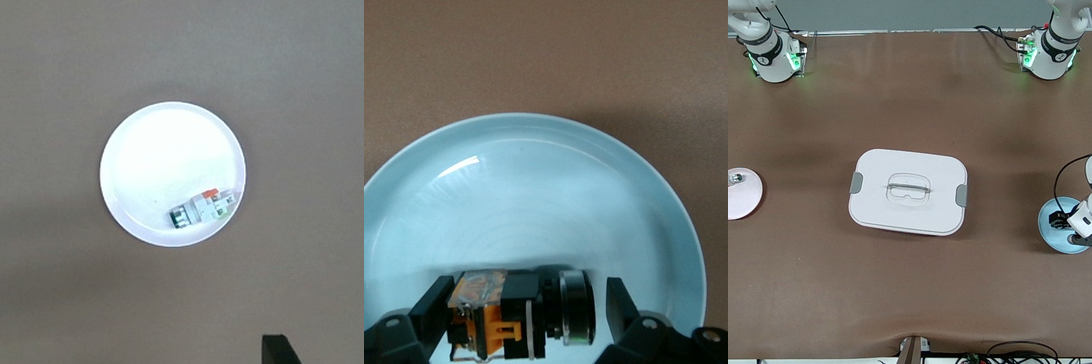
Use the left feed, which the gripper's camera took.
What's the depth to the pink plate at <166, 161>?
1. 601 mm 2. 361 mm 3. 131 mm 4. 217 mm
1. 601 mm
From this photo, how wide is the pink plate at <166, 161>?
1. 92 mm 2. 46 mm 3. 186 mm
3. 186 mm
